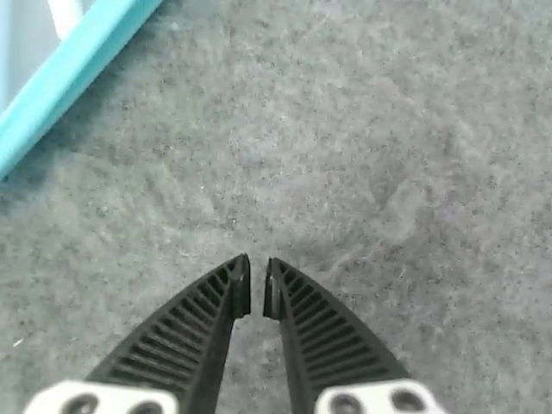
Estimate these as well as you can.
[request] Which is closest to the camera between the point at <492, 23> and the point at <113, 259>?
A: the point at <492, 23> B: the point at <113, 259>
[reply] B
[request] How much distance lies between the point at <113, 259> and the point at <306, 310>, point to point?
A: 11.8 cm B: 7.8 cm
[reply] B
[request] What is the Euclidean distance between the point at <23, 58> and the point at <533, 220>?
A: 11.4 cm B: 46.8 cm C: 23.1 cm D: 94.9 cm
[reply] C
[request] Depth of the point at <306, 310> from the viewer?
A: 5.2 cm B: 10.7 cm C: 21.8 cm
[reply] B
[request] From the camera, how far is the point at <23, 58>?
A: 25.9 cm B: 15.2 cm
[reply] B
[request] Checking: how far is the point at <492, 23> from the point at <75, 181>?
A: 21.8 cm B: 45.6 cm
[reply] A
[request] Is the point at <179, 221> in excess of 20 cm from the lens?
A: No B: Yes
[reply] A
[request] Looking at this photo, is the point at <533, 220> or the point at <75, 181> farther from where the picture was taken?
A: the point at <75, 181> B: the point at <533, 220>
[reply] B
